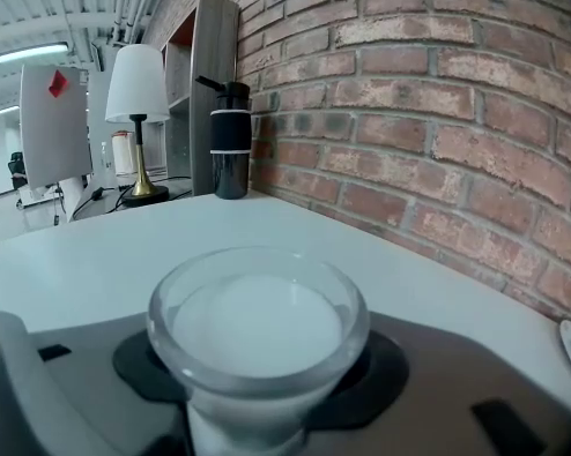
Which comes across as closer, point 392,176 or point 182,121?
point 392,176

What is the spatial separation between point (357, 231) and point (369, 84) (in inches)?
9.57

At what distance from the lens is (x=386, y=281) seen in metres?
0.192

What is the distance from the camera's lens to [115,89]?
0.644 ft

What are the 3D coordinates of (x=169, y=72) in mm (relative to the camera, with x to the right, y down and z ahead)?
(-386, -553, 393)

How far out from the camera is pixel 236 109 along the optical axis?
0.292 metres

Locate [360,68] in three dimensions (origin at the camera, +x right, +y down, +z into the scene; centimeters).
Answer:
(13.4, -25.5, 21.8)

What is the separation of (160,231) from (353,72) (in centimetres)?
40.4

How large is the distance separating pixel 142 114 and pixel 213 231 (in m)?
0.318

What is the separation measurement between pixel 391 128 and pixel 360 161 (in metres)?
0.071

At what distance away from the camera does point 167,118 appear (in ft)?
1.051

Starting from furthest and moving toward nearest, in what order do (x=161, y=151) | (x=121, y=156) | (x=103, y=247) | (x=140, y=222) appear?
(x=161, y=151) → (x=121, y=156) → (x=140, y=222) → (x=103, y=247)

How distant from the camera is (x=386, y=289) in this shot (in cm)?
18.1

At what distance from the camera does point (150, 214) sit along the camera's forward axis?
0.850ft

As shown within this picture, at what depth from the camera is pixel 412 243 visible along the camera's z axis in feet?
0.840

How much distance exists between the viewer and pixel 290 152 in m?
0.359

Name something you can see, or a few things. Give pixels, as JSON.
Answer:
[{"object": "cup", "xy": [258, 322]}]

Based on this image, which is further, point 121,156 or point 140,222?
point 121,156
